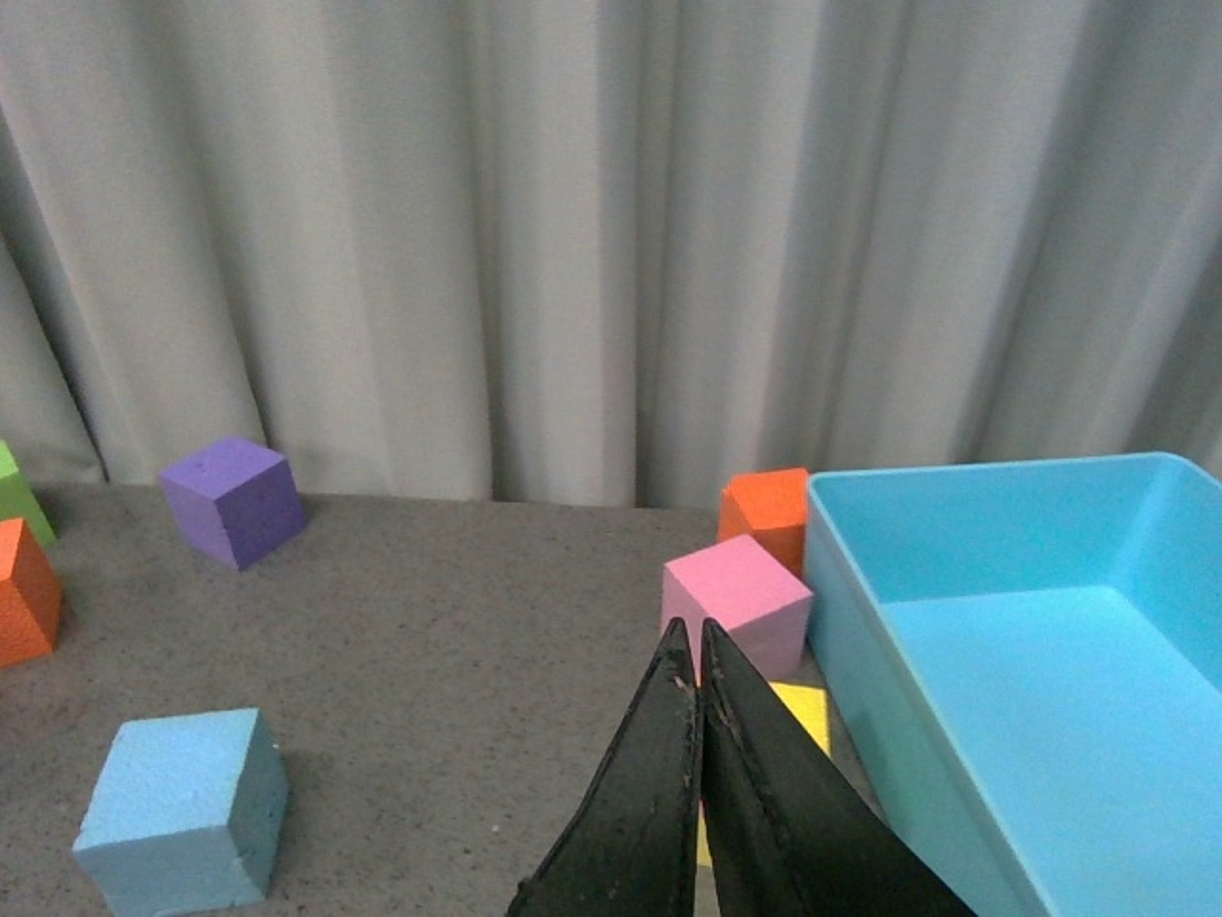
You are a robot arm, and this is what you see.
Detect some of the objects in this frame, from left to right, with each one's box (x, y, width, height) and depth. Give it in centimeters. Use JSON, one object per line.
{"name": "orange block", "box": [0, 518, 61, 149], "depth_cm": 43.7}
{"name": "gray curtain", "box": [0, 0, 1222, 504], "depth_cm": 48.6}
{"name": "green block", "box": [0, 439, 55, 107], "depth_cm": 50.4}
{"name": "light blue cube", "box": [73, 709, 215, 208], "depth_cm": 29.4}
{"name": "purple cube", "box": [158, 437, 148, 132], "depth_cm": 49.1}
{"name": "pink cube", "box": [661, 535, 152, 145], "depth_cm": 41.1}
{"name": "yellow block", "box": [697, 682, 134, 185], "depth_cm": 33.9}
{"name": "orange block", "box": [718, 468, 92, 111], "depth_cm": 47.7}
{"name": "light blue bin", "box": [806, 455, 416, 462], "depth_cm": 44.4}

